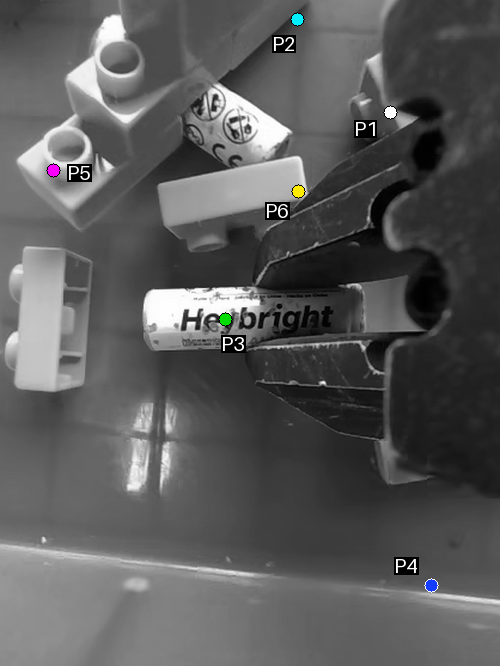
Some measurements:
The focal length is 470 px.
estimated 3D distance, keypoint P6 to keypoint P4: 0.09 metres.
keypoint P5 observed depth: 0.09 metres.
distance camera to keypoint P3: 0.11 metres.
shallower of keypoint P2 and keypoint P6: Keypoint P6.
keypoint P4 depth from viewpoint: 0.10 metres.
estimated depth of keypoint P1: 0.10 metres.
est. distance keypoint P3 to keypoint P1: 0.06 metres.
